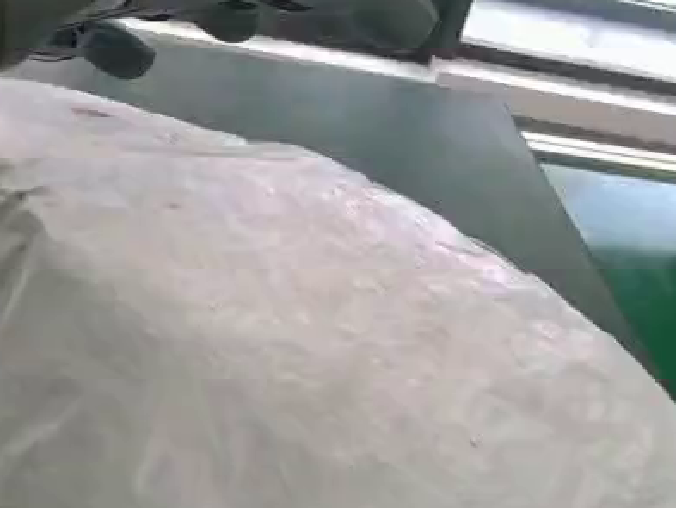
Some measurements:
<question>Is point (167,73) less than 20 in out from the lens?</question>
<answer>No.</answer>
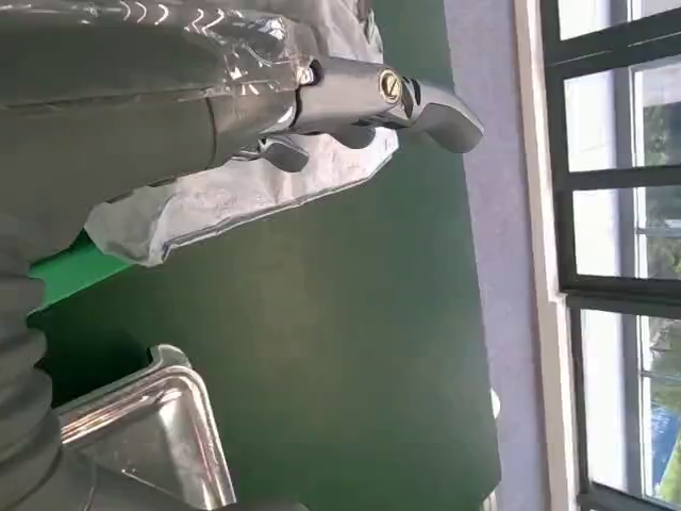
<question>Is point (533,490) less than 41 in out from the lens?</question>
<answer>No.</answer>
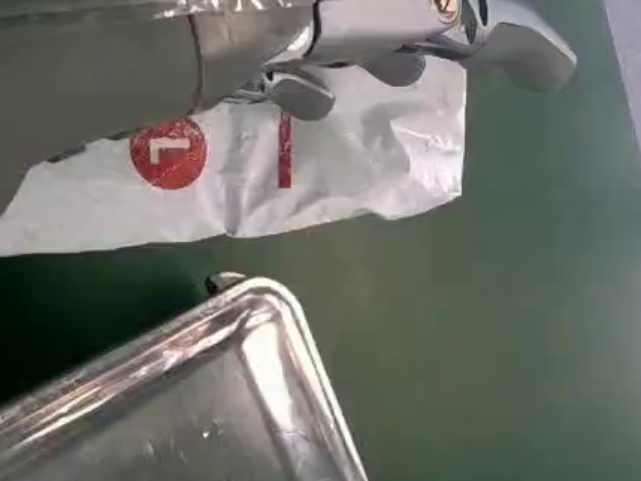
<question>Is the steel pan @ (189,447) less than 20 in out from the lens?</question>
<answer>Yes.</answer>
